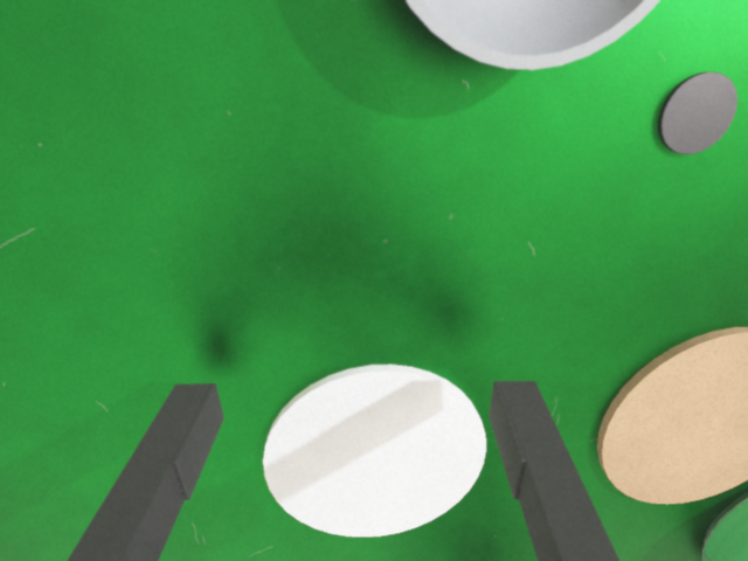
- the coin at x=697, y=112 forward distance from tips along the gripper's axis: 3.4 cm.
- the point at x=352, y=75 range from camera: 12.6 cm.
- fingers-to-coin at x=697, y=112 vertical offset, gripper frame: Up 8.7 cm.
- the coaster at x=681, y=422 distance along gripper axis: 3.1 cm.
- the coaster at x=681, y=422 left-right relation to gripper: Right.
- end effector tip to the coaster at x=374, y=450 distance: 4.5 cm.
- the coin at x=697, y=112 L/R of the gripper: Right.
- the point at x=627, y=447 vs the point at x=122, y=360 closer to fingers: The point at x=122, y=360.
